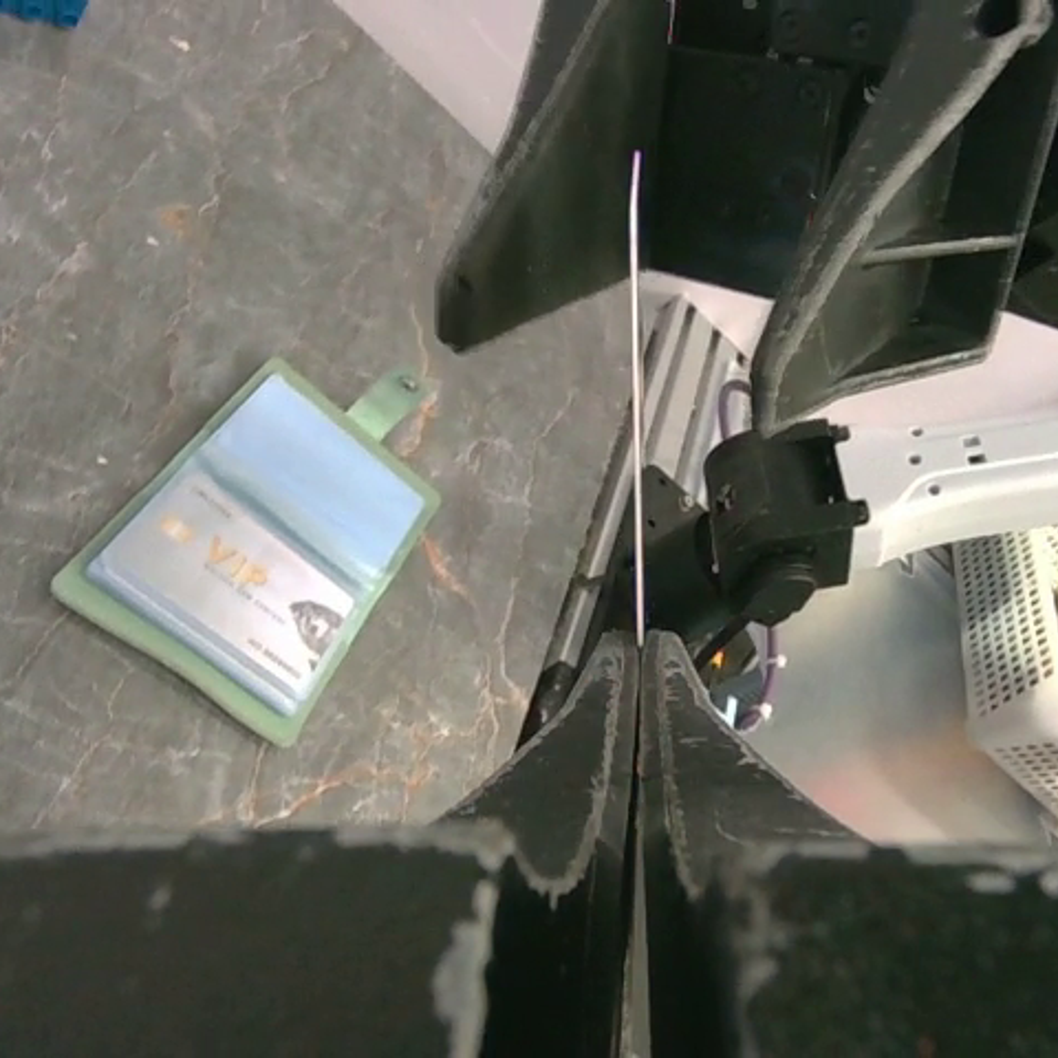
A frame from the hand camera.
### Sanity check: how long is the thin card at 199,556 really?
Approx. 8.8 cm

